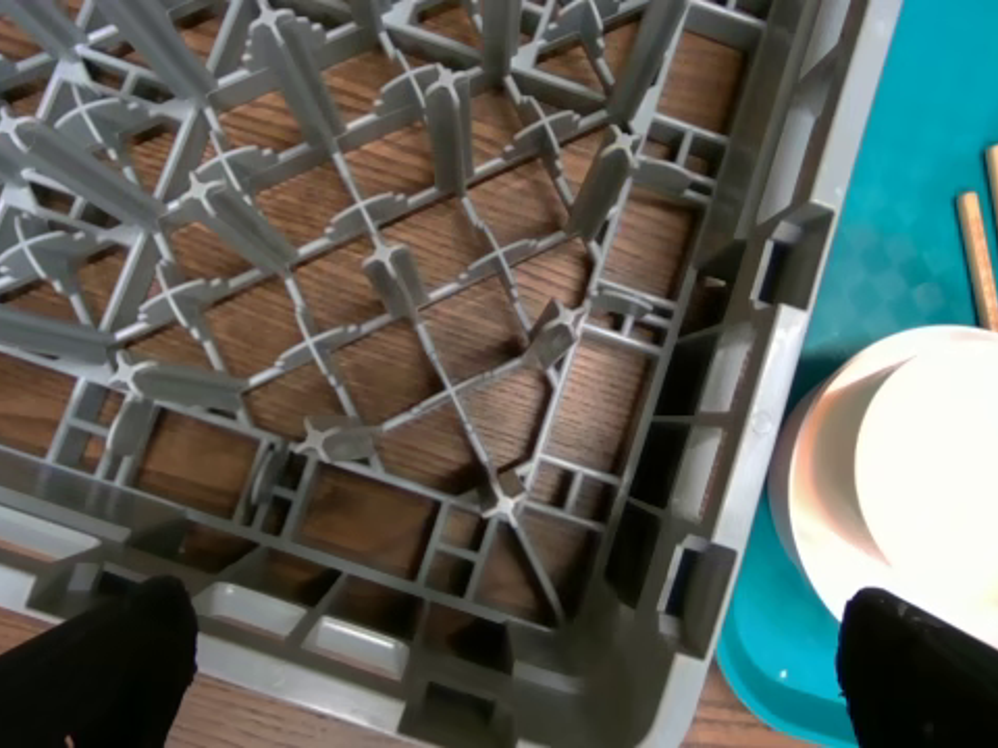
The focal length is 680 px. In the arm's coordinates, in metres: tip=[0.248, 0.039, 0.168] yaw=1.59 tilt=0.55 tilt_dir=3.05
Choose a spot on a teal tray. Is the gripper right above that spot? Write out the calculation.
Teal tray: at (959, 102)
Where the gripper would land: (485, 505)
Error right in the image ≈ 0.203 m
Error up in the image ≈ 0.172 m
Image right, in the arm's axes = (cos(yaw), sin(yaw)) = (cos(1.59), sin(1.59)) = (-0.019, 1.000)
Image up, in the arm's axes = (-sin(yaw), cos(yaw)) = (-1.000, -0.019)
Move = error right × image right + error up × image up = 0.203 × (-0.019, 1.000) + 0.172 × (-1.000, -0.019) = (-0.176, 0.200) m
Target = tip + move = (0.248, 0.039) + (-0.176, 0.200) = (0.072, 0.239) m
Length of the move = √((-0.176)² + 0.200²) = 0.266 m
Lined up (within 0.02 m)? 0.266 ≥ 0.02, so no
